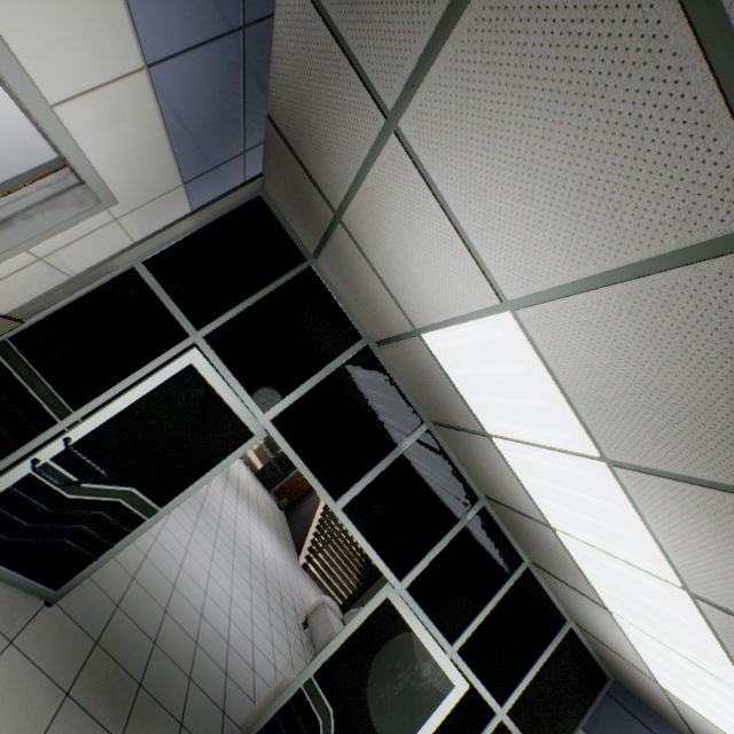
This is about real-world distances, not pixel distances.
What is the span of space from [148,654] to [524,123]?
464cm

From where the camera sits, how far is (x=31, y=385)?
277cm

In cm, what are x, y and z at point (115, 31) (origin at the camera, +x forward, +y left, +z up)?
(139, 95, 127)

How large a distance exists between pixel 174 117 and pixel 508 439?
2.89 meters

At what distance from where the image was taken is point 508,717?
3.96 m

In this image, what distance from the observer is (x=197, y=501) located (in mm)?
7160

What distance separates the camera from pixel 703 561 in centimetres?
185

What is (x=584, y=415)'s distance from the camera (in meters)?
1.86

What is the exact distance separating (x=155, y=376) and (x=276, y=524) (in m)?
11.2

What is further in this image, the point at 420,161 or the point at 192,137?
the point at 192,137

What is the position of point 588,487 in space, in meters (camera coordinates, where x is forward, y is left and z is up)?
(2.25, -1.36, -0.74)

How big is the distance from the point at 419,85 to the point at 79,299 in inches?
115

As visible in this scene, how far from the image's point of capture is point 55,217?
2.06 meters

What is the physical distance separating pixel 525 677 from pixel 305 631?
483cm

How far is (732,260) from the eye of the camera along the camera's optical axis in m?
0.99

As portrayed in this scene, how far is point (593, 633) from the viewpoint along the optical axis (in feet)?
13.0

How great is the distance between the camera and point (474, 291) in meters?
1.93

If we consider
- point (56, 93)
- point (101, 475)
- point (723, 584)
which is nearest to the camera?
point (56, 93)

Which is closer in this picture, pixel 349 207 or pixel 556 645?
pixel 349 207

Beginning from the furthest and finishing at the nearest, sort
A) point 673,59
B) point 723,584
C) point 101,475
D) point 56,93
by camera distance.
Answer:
point 101,475 → point 723,584 → point 56,93 → point 673,59

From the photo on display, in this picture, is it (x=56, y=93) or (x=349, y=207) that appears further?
(x=349, y=207)

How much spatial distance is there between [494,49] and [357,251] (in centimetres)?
163

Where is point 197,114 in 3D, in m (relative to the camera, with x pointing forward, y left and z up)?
(2.05, 0.94, 1.41)
